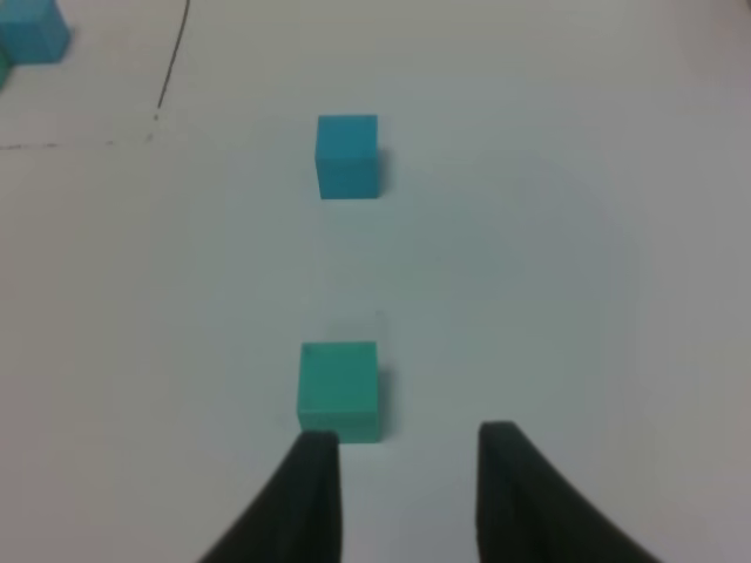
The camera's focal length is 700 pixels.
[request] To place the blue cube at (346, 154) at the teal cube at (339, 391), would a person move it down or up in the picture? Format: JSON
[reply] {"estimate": "down"}
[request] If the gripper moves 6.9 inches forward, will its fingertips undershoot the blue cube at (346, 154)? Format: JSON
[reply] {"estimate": true}
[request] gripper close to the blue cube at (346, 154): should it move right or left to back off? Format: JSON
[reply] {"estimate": "right"}
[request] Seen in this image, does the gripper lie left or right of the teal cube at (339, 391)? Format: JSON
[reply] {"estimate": "right"}
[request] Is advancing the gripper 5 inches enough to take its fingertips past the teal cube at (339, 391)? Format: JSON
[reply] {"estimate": false}
